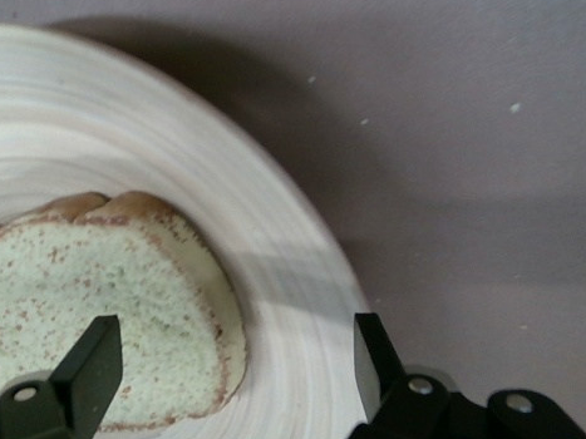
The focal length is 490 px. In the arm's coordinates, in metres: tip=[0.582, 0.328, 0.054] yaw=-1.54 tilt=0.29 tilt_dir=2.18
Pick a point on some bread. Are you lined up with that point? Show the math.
Bread: pixel (16, 289)
Where the gripper would land: (256, 289)
Error right in the image ≈ -0.106 m
Error up in the image ≈ -0.010 m
Image right, in the arm's axes = (cos(yaw), sin(yaw)) = (cos(-1.54), sin(-1.54)) = (0.031, -1.000)
Image up, in the arm's axes = (-sin(yaw), cos(yaw)) = (1.000, 0.031)
Move = error right × image right + error up × image up = -0.106 × (0.031, -1.000) + (-0.010) × (1.000, 0.031) = (-0.013, 0.106) m
Goal = tip + move = (0.582, 0.328) + (-0.013, 0.106) = (0.569, 0.434) m
Distance to move = √((-0.013)² + 0.106²) = 0.107 m
Lined up (within 0.02 m)? 0.107 ≥ 0.02, so no
